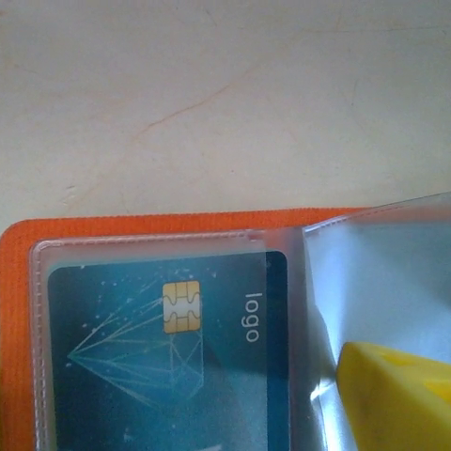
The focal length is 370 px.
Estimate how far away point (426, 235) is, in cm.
9.4
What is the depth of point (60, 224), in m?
0.08
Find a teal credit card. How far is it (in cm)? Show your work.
Pixel: (170, 349)
Edges: (52, 354), (287, 351)
Apparent span = sqrt((287 - 52)**2 + (354 - 351)**2) = 235 px
Physical span ~ 5.1 cm
Distance from the camera = focal length * physical span / apparent span = 370 * 5.1 / 235 = 8.0 cm
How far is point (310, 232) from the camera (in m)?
0.09
